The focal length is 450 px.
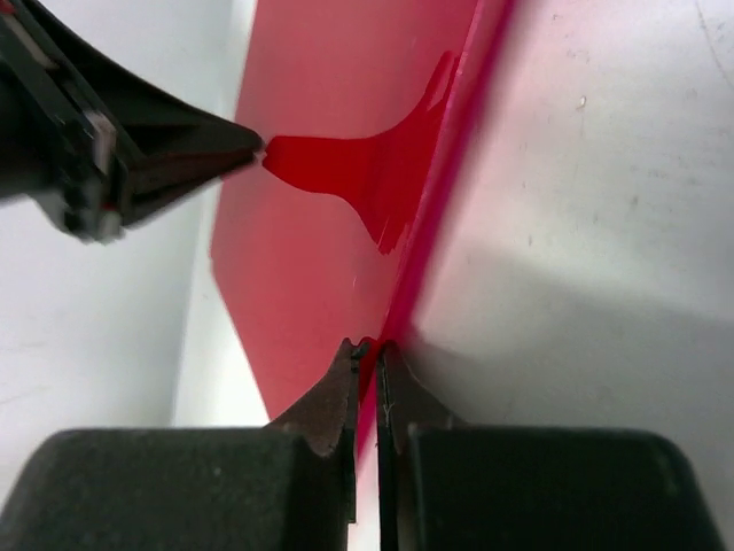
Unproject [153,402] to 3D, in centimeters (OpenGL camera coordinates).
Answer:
(-26.8, -15.1, -54.6)

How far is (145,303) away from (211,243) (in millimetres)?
197

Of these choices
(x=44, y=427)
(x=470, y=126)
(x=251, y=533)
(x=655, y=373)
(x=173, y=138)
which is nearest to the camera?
(x=251, y=533)

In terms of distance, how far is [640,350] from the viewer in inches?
3.34

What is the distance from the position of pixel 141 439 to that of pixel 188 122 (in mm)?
226

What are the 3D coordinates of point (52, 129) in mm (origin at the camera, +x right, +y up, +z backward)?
(-122, 57, -170)

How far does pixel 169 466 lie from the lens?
32mm

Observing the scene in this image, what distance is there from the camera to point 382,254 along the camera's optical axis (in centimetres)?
15.5

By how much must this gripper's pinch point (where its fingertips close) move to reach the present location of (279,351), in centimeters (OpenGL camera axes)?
(-4.5, -1.3, -7.8)

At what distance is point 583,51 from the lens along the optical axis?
0.317 feet

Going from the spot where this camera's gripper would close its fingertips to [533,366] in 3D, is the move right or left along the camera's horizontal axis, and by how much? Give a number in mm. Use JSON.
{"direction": "right", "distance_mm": 39}

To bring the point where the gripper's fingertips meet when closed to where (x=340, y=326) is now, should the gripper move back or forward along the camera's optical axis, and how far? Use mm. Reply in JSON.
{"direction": "forward", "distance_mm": 28}

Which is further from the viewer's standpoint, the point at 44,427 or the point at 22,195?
the point at 44,427

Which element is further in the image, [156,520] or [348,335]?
[348,335]

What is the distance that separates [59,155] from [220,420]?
0.669 feet

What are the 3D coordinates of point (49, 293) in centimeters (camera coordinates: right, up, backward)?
(-31.8, -1.4, -43.9)

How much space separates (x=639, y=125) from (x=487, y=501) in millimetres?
84

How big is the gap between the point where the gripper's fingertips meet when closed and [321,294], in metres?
0.049

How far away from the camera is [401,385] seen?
0.101 meters

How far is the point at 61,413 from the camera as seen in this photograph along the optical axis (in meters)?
0.495

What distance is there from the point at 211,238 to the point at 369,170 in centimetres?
22.5

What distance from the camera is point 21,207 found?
399 mm

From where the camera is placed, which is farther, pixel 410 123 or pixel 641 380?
pixel 410 123

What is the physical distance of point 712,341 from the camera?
0.075 meters

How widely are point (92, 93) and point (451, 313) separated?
0.173 metres

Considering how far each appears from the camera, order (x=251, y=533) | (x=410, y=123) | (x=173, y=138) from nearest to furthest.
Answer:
(x=251, y=533)
(x=410, y=123)
(x=173, y=138)

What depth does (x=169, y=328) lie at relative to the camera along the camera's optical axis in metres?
0.516
